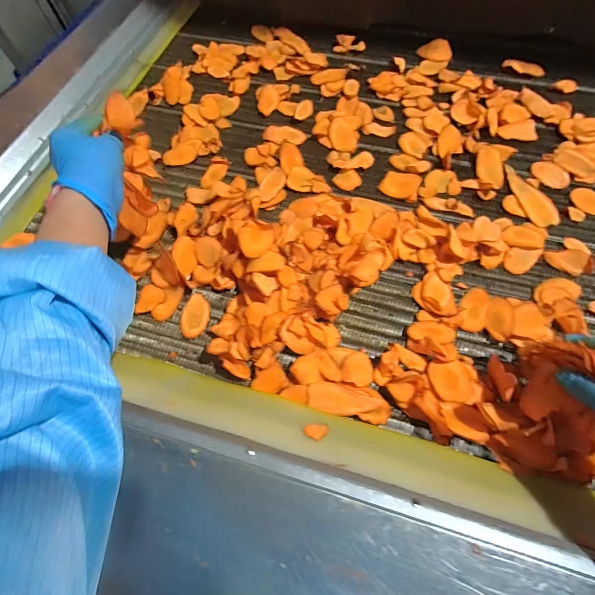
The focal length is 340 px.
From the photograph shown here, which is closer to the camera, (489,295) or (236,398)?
(236,398)

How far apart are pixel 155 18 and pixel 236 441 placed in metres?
0.84

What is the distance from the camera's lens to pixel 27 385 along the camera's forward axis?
0.19 meters

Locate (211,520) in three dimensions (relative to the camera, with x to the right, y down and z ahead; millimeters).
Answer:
(-80, 208, 315)

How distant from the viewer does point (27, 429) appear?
0.668 ft

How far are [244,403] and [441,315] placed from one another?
0.26m

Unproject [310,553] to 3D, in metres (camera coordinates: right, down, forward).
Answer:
(0.012, 0.226, 0.298)

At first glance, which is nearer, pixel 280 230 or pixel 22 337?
pixel 22 337

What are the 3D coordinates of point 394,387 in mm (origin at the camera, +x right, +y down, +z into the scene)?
(111, 103, 387)

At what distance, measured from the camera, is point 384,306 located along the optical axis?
446 mm

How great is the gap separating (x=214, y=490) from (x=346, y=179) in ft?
1.47

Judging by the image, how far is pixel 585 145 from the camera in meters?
0.55

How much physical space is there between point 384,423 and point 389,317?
0.428 ft

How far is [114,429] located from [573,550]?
39.1 cm

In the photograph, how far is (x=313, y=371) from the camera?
0.39 metres

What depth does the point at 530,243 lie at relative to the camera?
0.47 m

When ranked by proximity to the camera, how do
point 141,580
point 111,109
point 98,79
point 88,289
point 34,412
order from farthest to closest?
1. point 98,79
2. point 111,109
3. point 141,580
4. point 88,289
5. point 34,412

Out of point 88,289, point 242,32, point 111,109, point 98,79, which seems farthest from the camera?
point 242,32

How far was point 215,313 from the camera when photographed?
0.45 m

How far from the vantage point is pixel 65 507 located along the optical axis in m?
0.20

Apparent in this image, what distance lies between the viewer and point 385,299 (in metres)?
0.45

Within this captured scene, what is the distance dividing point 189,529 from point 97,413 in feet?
0.54

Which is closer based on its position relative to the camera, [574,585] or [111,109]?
[574,585]
